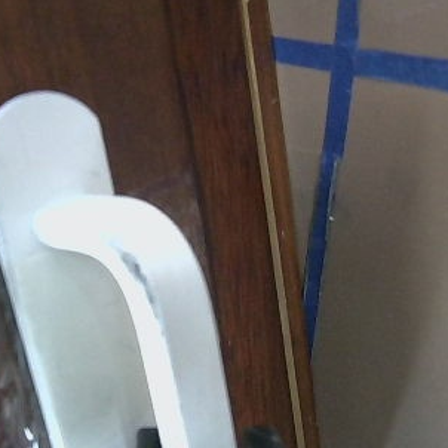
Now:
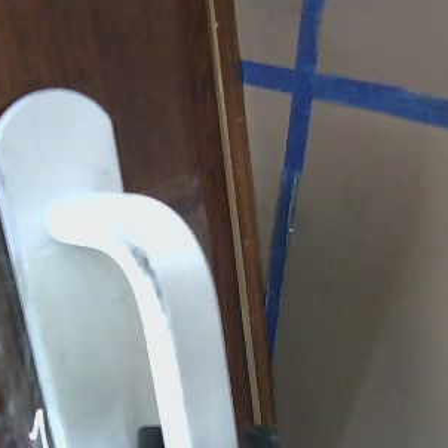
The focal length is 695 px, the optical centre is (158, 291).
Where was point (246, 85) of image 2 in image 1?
[280, 64]
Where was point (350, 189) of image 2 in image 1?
[397, 172]
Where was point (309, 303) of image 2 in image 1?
[351, 295]
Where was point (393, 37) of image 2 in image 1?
[446, 5]
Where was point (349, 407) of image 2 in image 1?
[397, 404]
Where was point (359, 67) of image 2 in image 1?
[407, 39]
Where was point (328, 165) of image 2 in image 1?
[372, 147]
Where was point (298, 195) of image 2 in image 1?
[339, 180]
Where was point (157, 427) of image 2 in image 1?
moved
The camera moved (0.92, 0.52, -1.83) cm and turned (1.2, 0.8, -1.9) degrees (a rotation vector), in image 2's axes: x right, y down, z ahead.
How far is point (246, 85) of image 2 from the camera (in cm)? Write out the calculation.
In image 1: (280, 64)
Lens distortion: small
Without the rotation = (280, 64) rotated by (-1.2, -0.8, 1.9) degrees = (276, 84)
Disparity in x = 276 - 246 = 30 px
Pixels from centre = 276 - 158 = 118 px
Depth = (focal length × move right - pixels from centre × move ahead) / disparity = (695 × 0.92 - 118 × (-1.83)) / 30 = (639.4 - (-215.94)) / 30 = 855.34 / 30 = 28.5 cm
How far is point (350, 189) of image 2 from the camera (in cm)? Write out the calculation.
In image 1: (397, 172)
Lens distortion: small
Without the rotation = (397, 172) rotated by (-1.2, -0.8, 1.9) degrees = (389, 195)
Disparity in x = 389 - 350 = 39 px
Pixels from centre = 389 - 158 = 231 px
Depth = (focal length × move right - pixels from centre × move ahead) / disparity = (695 × 0.92 - 231 × (-1.83)) / 39 = (639.4 - (-422.73)) / 39 = 1062.13 / 39 = 27.2 cm
